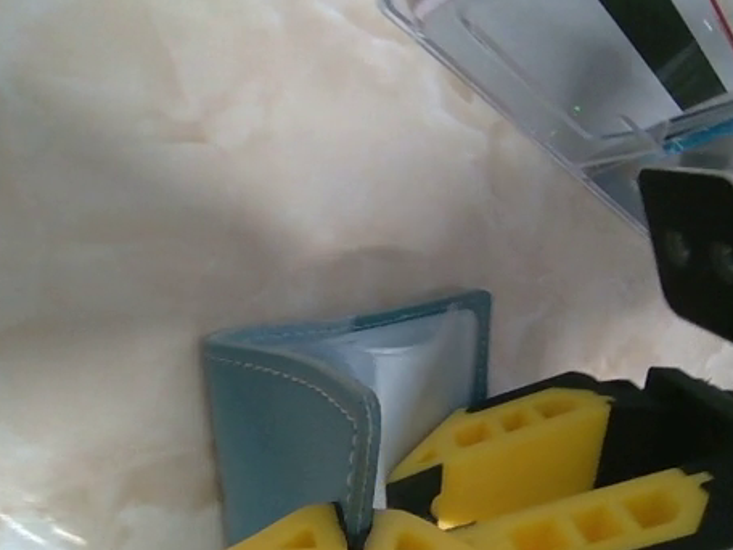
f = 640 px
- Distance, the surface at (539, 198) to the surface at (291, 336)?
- It's about 10.9 cm.
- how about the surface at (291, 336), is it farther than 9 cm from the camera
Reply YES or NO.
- YES.
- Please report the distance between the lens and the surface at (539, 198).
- I'd say 21.5 cm.
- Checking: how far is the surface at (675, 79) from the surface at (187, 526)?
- My estimate is 17.7 cm.
